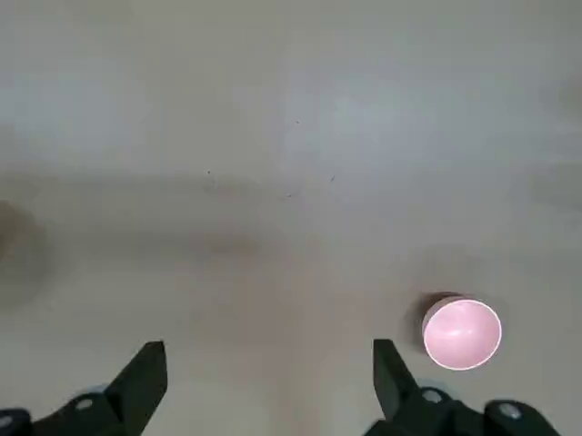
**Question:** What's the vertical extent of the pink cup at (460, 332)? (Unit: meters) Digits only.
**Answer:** 0.032

